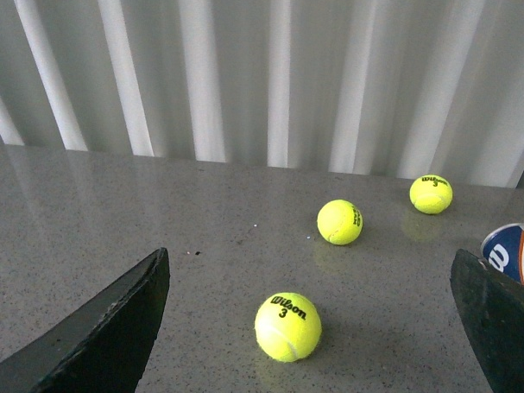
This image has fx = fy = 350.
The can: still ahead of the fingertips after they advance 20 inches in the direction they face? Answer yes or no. No
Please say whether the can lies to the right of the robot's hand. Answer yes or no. Yes
